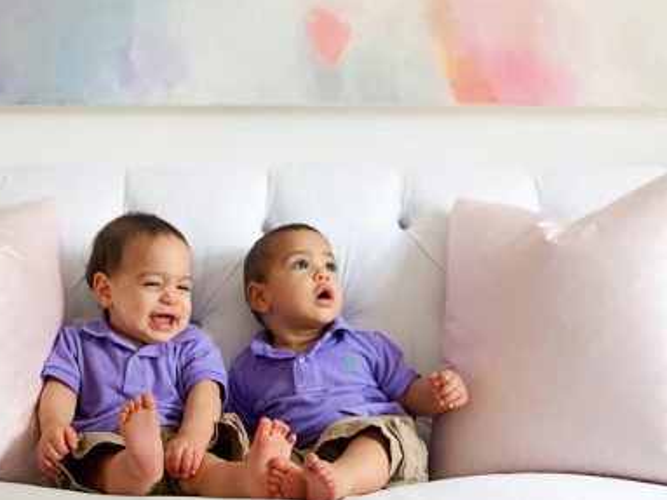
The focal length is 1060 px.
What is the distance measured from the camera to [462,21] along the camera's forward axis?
7.40 feet

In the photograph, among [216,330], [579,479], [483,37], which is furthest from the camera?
[483,37]

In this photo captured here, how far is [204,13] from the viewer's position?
2.18 metres

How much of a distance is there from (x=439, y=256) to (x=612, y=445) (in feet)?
1.64

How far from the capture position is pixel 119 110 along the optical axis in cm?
220

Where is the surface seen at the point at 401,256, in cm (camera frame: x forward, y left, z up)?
(192, -12, -1)

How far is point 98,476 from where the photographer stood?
1.57m

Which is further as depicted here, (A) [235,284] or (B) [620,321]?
(A) [235,284]

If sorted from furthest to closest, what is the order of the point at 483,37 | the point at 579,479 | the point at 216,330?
the point at 483,37, the point at 216,330, the point at 579,479

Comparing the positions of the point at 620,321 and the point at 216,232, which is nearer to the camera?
the point at 620,321

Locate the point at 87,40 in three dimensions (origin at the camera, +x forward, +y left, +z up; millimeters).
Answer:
(2158, 505, 430)

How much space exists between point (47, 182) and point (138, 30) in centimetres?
42

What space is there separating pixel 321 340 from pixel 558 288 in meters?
0.41

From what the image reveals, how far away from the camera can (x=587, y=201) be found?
1.99 m

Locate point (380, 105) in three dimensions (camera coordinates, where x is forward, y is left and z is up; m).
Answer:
(2.24, -0.10, 0.30)

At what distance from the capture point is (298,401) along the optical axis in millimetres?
1749

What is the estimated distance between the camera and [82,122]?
220 centimetres

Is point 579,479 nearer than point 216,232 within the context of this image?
Yes

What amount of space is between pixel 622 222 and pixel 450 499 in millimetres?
571

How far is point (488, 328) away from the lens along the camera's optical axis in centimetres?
171

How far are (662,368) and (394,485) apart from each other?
429 millimetres

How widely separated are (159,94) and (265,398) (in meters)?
0.74

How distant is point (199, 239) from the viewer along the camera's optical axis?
1.91m
